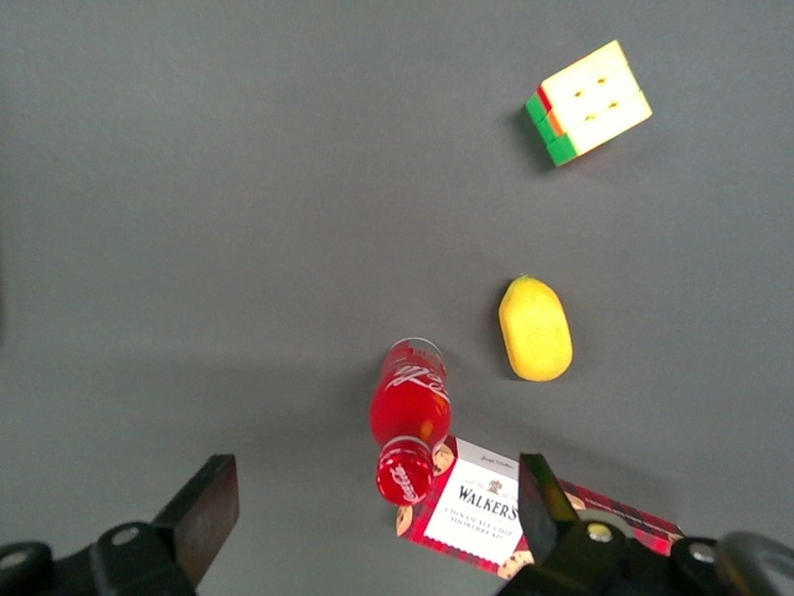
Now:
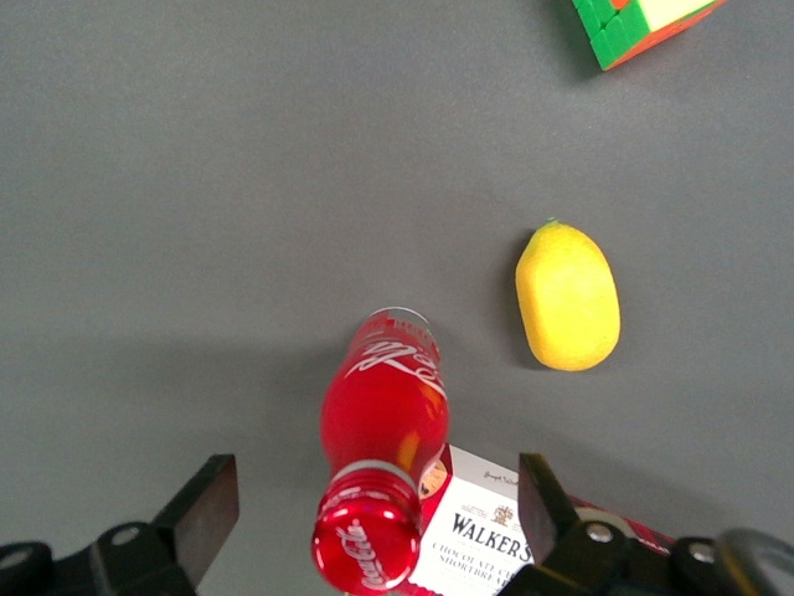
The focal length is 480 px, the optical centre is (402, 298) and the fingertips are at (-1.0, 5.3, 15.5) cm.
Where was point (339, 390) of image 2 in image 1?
[379, 399]
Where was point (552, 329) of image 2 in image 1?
[523, 352]
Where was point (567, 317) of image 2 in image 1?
[533, 344]
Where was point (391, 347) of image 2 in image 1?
[412, 369]
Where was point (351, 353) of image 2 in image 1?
[385, 372]
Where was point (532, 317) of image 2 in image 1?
[510, 344]
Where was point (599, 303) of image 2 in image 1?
[556, 334]
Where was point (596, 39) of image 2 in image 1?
[550, 146]
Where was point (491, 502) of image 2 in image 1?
[487, 477]
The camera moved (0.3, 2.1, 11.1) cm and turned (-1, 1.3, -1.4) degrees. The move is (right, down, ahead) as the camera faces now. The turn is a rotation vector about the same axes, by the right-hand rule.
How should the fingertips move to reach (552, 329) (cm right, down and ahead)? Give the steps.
In image 1: (523, 352)
Lens distortion: small
With the camera's turn undone = (523, 352) rotated by (1, -1.3, 1.4) degrees = (510, 346)
Parallax in x = 510 − 552 = -42 px
Pixels from centre = 510 − 402 = 108 px
Depth = (focal length × move right − pixels from centre × move ahead) / parallax = (480 × 0.3 − 108 × 11.1) / (-42) = (144 − 1198.8) / (-42) = -1054.8 / (-42) = 25.1 cm
Right of the camera = (x − centre x) × depth / focal length = (552 − 402) × 25.1 / 480 = 7.8 cm
Down from the camera = (y − centre y) × depth / focal length = (329 − 298) × 25.1 / 480 = 1.6 cm
Offset = (right, down, depth) − fingertips = (7.8, 1.6, 25.1) − (-1.0, 5.3, 15.5) = (8.8, -3.7, 9.6) cm
Between the fingers? no
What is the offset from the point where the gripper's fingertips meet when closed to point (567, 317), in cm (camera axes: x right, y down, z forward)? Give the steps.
In image 1: (533, 344)
Lens distortion: small
With the camera's turn undone = (533, 344) rotated by (1, -1.3, 1.4) degrees = (520, 338)
Parallax in x = 520 − 567 = -47 px
Pixels from centre = 520 − 402 = 118 px
Depth = (focal length × move right − pixels from centre × move ahead) / parallax = (480 × 0.3 − 118 × 11.1) / (-47) = (144 − 1309.8) / (-47) = -1165.8 / (-47) = 24.8 cm
Right of the camera = (x − centre x) × depth / focal length = (567 − 402) × 24.8 / 480 = 8.5 cm
Down from the camera = (y − centre y) × depth / focal length = (317 − 298) × 24.8 / 480 = 1.0 cm
Offset = (right, down, depth) − fingertips = (8.5, 1.0, 24.8) − (-1.0, 5.3, 15.5) = (9.5, -4.3, 9.3) cm
Between the fingers? no
